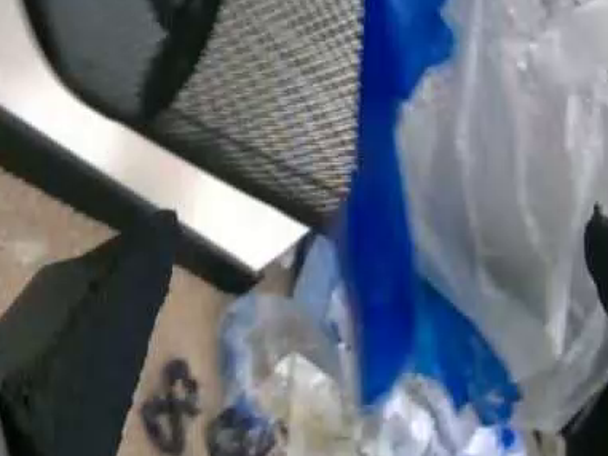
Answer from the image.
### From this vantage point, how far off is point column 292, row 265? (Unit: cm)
Somewhere near 97.0cm.

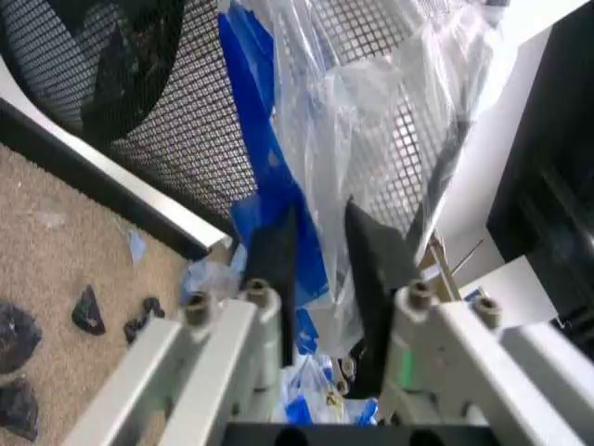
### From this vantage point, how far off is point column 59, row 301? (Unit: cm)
Somewhere near 41.2cm.

